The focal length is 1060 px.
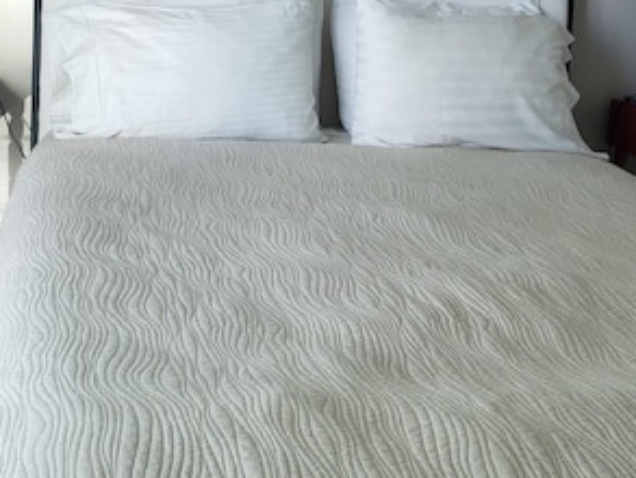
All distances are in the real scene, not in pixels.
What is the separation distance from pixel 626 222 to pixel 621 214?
2.6 inches

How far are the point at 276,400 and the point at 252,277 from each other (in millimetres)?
476

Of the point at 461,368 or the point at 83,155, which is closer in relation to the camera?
the point at 461,368

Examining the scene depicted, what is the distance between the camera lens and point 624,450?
1.33 meters

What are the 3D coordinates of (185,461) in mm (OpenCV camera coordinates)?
(-150, 251, 1229)

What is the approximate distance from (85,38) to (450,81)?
101 cm

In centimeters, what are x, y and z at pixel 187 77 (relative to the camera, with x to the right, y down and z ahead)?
(-34, -43, 277)

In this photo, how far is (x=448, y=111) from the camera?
2917 millimetres

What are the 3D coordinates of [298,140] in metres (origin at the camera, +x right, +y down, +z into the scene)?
(-0.05, -0.27, 2.88)

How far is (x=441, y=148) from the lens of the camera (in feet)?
9.47

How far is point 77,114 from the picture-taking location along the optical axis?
9.33ft

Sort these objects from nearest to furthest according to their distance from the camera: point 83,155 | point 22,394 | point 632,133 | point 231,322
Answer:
point 22,394
point 231,322
point 83,155
point 632,133

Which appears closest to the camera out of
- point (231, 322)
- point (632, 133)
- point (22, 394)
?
point (22, 394)

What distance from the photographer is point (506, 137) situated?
297 cm

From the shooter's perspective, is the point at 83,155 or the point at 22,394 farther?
the point at 83,155

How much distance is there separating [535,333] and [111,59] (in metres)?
1.56

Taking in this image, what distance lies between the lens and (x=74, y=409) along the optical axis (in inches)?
51.6

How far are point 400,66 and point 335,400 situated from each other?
168cm

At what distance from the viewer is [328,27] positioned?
10.4 ft

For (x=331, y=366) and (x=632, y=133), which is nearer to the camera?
(x=331, y=366)

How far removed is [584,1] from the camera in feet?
11.4

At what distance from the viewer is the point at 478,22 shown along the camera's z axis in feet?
9.87

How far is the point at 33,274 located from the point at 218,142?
108 cm
